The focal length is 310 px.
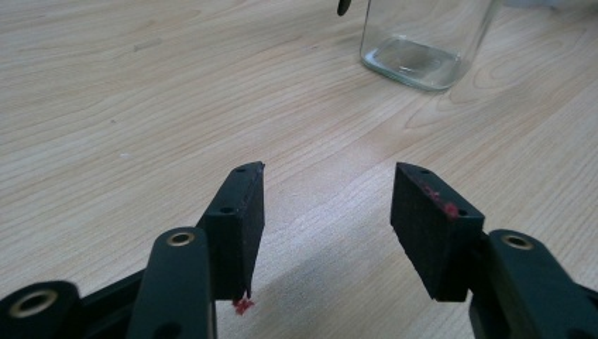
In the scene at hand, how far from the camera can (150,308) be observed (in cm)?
4.9

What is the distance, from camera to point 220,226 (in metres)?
0.074

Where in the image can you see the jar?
[415, 47]

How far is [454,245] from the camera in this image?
0.246 ft

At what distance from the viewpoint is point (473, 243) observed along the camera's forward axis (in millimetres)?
74

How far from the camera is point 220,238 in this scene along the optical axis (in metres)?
0.075

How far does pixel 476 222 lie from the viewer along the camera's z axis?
0.073 metres

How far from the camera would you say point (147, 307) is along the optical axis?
50 millimetres
